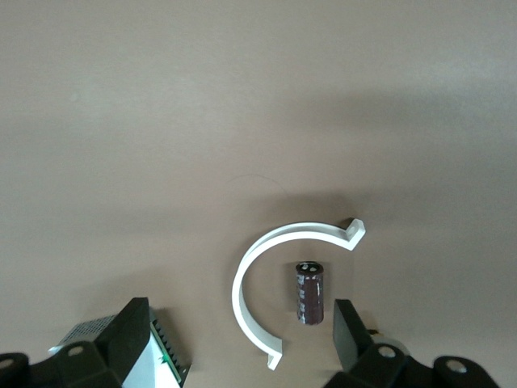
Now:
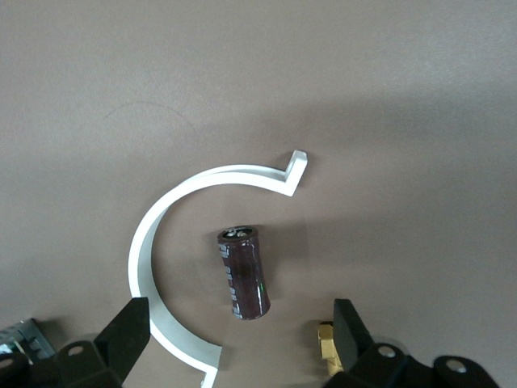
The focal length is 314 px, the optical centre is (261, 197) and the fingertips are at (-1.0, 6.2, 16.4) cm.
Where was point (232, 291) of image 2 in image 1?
[302, 305]
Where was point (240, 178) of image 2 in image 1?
[315, 235]
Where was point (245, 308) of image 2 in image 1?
[309, 317]
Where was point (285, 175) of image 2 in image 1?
[346, 234]
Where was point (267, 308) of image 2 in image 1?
[322, 318]
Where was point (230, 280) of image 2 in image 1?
[302, 299]
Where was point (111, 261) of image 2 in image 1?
[214, 276]
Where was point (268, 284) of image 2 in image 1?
[322, 301]
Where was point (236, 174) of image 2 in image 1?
[313, 232]
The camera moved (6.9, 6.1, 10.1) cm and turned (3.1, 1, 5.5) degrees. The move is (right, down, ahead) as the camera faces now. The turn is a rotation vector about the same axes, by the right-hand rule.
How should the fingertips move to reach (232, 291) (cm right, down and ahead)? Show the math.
Match in image 1: (302, 305)
Lens distortion: small
With the camera's turn undone = (302, 305) rotated by (-3.1, -1, -5.5) degrees = (308, 320)
Shift in x = 308 - 232 = 76 px
Pixels from centre = 308 - 261 = 47 px
Depth = (focal length * move right - pixels from centre * move ahead) / shift = (314 * 6.9 - 47 * 10.1) / 76 = (2166.6 - 474.7) / 76 = 1691.9 / 76 = 22.3 cm
Right of the camera = (x - centre x) * depth / focal length = (232 - 261) * 22.3 / 314 = -2.1 cm
Down from the camera = (y - centre y) * depth / focal length = (291 - 197) * 22.3 / 314 = 6.7 cm
From the fingertips = (right, down, depth) - fingertips = (-2.1, 6.7, 22.3) - (-1.0, 6.2, 16.4) = (-1.1, 0.5, 5.9) cm
Between the fingers? no
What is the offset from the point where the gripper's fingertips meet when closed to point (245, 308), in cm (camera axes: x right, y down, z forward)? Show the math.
Match in image 1: (309, 317)
Lens distortion: small
With the camera's turn undone = (309, 317) rotated by (-3.1, -1, -5.5) degrees = (317, 331)
Shift in x = 317 - 245 = 72 px
Pixels from centre = 317 - 261 = 56 px
Depth = (focal length * move right - pixels from centre * move ahead) / shift = (314 * 6.9 - 56 * 10.1) / 72 = (2166.6 - 565.6) / 72 = 1601 / 72 = 22.2 cm
Right of the camera = (x - centre x) * depth / focal length = (245 - 261) * 22.2 / 314 = -1.1 cm
Down from the camera = (y - centre y) * depth / focal length = (308 - 197) * 22.2 / 314 = 7.8 cm
From the fingertips = (right, down, depth) - fingertips = (-1.1, 7.8, 22.2) - (-1.0, 6.2, 16.4) = (-0.1, 1.6, 5.8) cm
Between the fingers? no
